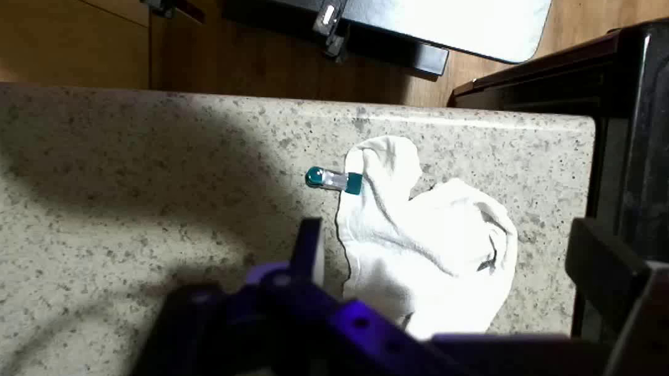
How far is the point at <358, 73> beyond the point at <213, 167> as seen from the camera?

about 83.1cm

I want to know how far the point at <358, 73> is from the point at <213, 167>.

about 90.7cm

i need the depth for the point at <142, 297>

about 49.7cm

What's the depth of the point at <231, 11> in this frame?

about 126.1cm

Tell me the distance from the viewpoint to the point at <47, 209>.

about 48.9cm

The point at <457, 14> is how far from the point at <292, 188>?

about 24.0cm

